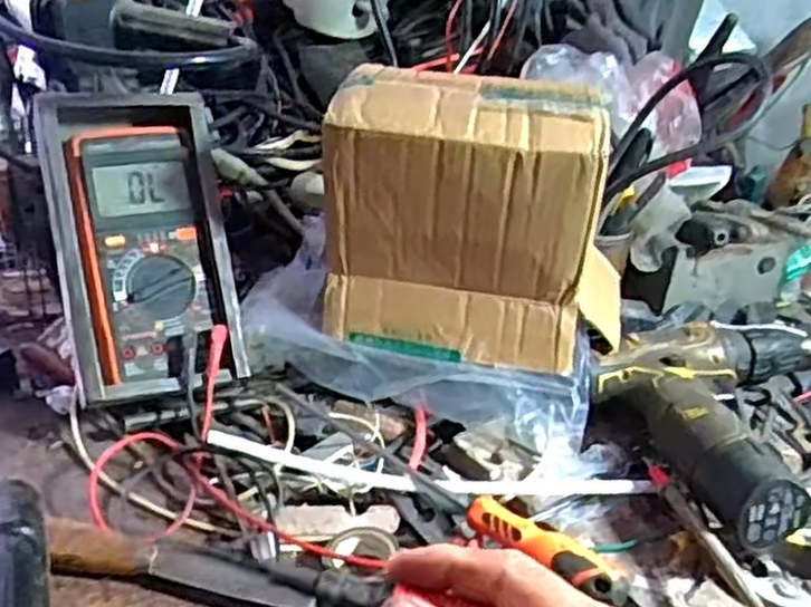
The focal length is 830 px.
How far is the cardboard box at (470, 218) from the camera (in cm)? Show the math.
Endpoints: (474, 75), (474, 363)
True span ≈ 19.3 cm
Apparent span = 363 − 75 = 288 px
Depth = focal length × true span ÷ apparent span = 830 × 19.3 ÷ 288 = 55.6 cm
